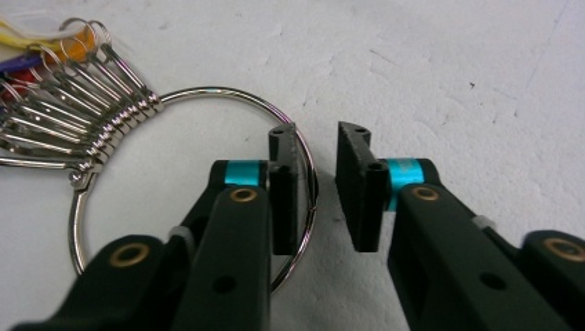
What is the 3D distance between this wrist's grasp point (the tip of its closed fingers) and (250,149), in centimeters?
2.8

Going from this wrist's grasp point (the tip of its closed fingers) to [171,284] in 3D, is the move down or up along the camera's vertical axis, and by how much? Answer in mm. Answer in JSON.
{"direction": "down", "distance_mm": 17}

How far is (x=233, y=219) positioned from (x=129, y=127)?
0.255 feet

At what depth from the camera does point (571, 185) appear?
0.109 m

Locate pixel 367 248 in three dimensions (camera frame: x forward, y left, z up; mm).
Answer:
(80, -20, -22)

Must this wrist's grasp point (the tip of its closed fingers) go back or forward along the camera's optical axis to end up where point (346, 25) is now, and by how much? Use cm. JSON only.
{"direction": "forward", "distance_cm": 3.1}

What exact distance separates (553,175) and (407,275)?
90mm

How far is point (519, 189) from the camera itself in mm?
108

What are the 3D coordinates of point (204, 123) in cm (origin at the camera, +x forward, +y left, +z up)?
(11.9, 3.5, 1.6)

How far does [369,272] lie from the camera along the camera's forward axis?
0.314ft

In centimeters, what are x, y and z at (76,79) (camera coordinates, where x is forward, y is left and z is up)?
(12.2, 8.9, 3.5)

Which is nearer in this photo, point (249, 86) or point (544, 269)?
point (544, 269)

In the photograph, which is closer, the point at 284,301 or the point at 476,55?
the point at 284,301

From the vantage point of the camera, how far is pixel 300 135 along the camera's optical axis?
0.116 meters

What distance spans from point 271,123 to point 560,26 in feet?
0.492

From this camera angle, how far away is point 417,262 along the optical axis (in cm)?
5.9

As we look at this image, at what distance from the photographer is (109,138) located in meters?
0.113

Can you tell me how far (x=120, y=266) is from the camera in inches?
2.17

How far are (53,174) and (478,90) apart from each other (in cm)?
17.2

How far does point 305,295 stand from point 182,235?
4.6 centimetres

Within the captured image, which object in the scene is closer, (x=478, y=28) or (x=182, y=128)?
(x=182, y=128)

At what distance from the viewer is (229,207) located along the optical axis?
0.224 ft

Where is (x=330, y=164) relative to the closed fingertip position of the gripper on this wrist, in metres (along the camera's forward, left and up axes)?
(-0.001, -0.005, 0.007)

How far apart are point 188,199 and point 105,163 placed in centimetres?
3.6

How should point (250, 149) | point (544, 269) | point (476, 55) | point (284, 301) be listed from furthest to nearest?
point (476, 55) → point (250, 149) → point (284, 301) → point (544, 269)

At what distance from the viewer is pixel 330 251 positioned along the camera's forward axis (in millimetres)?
98

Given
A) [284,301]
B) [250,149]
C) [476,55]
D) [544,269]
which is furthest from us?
[476,55]
